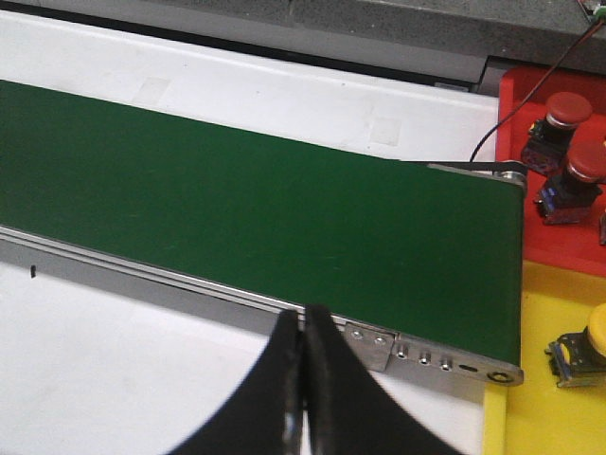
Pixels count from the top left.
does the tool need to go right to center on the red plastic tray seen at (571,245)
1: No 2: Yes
2: Yes
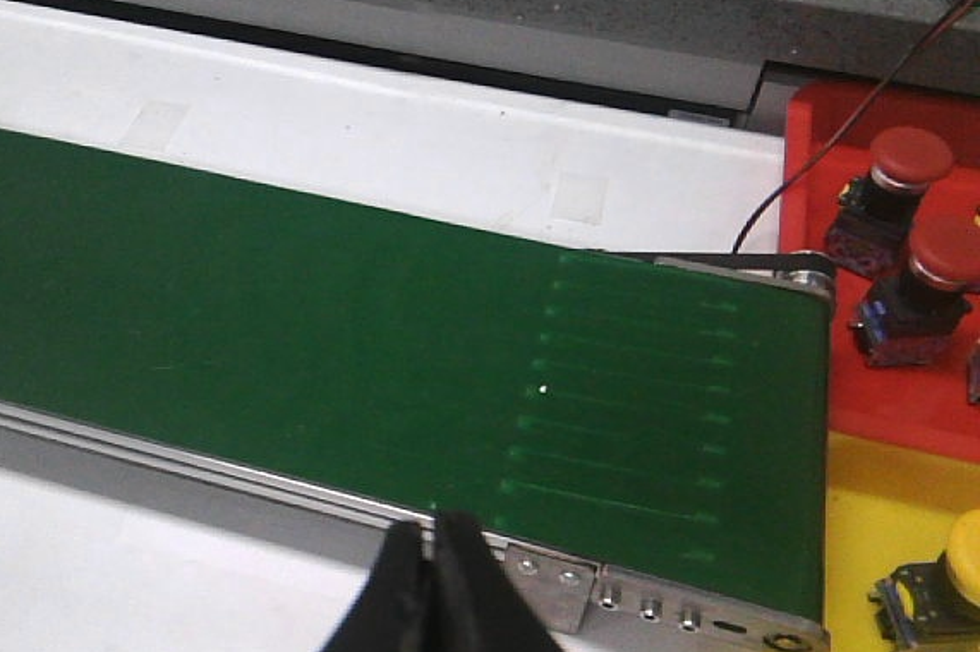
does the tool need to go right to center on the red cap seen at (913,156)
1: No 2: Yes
2: Yes
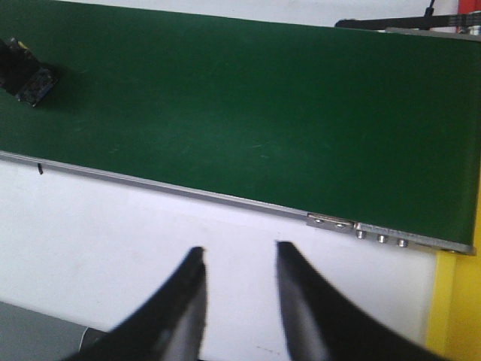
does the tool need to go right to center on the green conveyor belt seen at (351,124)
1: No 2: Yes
2: Yes
